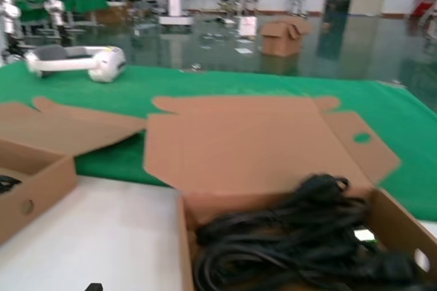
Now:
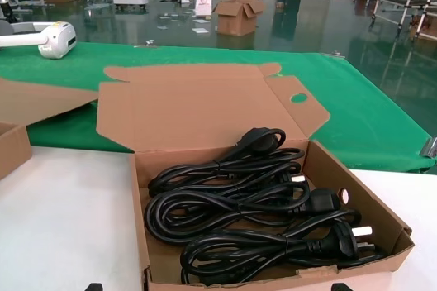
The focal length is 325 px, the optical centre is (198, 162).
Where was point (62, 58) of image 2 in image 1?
[111, 82]
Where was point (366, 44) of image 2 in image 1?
[419, 65]
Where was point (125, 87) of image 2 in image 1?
[173, 119]
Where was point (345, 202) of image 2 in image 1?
[423, 268]
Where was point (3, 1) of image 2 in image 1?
[59, 23]
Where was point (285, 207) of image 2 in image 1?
[350, 271]
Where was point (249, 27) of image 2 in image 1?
[294, 48]
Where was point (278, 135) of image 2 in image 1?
[342, 184]
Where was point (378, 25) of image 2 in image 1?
[433, 46]
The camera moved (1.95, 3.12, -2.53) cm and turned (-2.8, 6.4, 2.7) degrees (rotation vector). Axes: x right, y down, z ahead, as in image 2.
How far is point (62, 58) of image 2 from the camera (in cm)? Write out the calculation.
In image 1: (111, 82)
Lens distortion: small
With the camera's turn undone = (111, 82) rotated by (2.8, -6.4, -2.7) degrees = (65, 67)
Shift in y = 67 − 58 = 9 px, too small to triangulate
Estimated depth ≈ 81.8 cm
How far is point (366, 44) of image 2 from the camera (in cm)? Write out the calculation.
In image 1: (419, 65)
Lens distortion: small
With the camera's turn undone = (419, 65) rotated by (2.8, -6.4, -2.7) degrees = (368, 45)
Shift in x = 368 − 366 = 2 px, too small to triangulate
Estimated depth ≈ 341.3 cm
